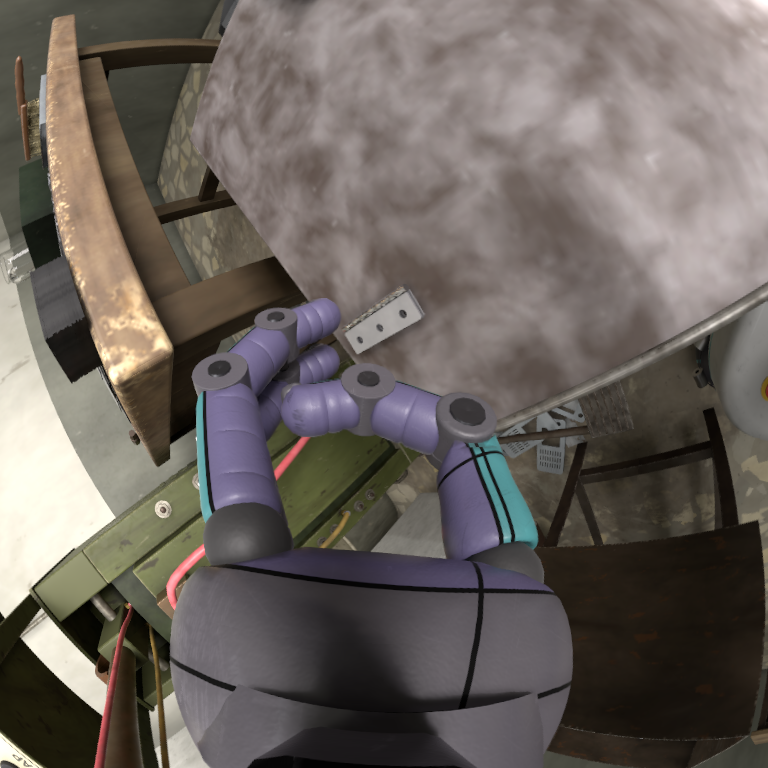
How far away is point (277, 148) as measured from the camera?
15.8 centimetres

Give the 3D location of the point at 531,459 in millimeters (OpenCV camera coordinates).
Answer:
(452, 231, 926)

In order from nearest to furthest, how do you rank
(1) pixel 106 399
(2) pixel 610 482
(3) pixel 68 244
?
(3) pixel 68 244
(2) pixel 610 482
(1) pixel 106 399

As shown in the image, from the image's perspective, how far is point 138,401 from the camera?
0.220 meters

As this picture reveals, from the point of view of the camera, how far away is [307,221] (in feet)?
0.573

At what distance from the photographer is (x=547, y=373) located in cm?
13.4

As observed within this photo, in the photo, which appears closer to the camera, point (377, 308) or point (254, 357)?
point (254, 357)

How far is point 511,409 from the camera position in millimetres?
155

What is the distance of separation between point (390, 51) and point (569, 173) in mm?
96

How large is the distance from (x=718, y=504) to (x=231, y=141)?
40.80 inches

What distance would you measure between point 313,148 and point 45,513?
6.193 ft

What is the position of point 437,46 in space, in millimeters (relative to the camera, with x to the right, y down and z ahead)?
(22, -138, 83)

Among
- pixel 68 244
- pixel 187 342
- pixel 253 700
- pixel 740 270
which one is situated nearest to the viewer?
pixel 253 700

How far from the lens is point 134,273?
0.186 metres

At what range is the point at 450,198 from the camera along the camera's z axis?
0.121 m

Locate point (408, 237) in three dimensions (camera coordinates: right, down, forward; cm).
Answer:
(1.1, -6.8, 14.3)

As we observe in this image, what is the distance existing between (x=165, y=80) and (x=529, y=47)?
200.4 centimetres

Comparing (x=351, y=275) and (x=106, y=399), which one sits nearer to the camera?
(x=351, y=275)

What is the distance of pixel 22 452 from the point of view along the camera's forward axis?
0.872 m

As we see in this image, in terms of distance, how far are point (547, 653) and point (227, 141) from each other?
0.293 meters

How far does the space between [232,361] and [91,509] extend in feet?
5.910

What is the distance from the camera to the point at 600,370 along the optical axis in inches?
4.60

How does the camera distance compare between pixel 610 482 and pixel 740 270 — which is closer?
pixel 740 270
